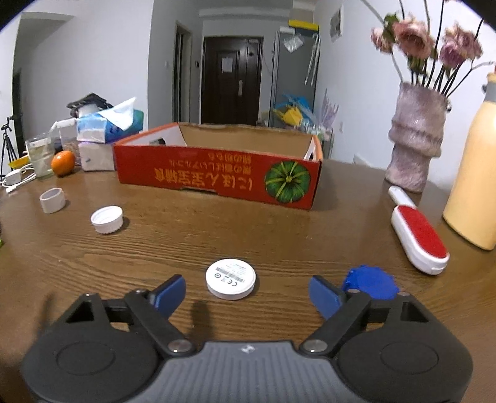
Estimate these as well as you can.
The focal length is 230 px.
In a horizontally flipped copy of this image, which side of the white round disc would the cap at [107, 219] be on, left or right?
right
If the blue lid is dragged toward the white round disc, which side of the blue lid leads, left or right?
left
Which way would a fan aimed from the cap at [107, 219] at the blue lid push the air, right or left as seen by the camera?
right
